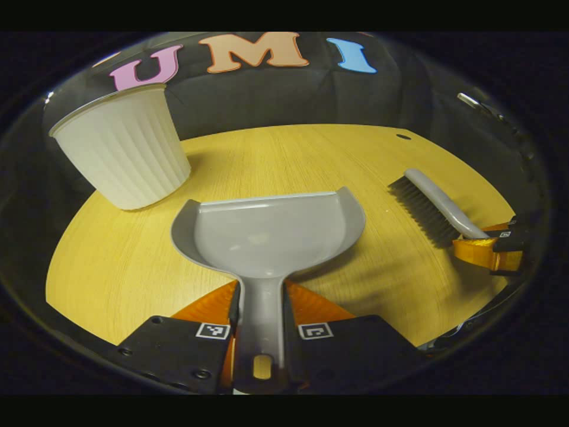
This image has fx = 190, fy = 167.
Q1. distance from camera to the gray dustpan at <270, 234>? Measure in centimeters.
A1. 18.6 centimetres

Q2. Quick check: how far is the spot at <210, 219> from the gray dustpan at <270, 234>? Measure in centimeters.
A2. 7.5 centimetres

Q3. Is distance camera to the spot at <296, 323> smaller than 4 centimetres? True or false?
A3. false

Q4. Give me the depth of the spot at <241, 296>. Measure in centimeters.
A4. 10.8 centimetres

